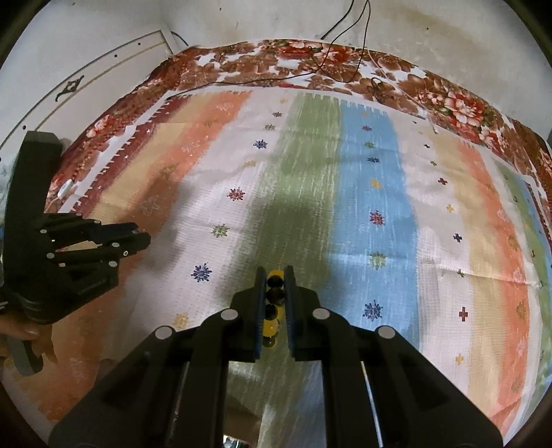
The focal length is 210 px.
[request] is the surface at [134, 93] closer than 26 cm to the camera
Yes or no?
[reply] No.
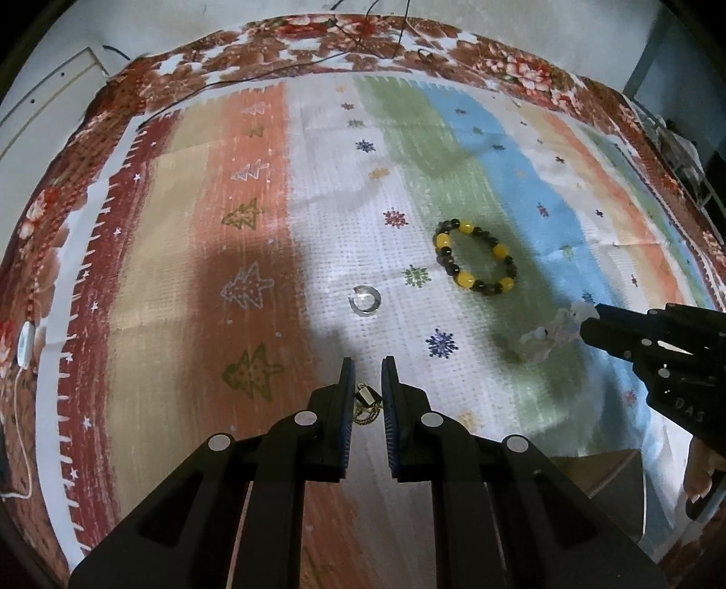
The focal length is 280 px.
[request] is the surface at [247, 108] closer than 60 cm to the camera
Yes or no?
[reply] Yes.
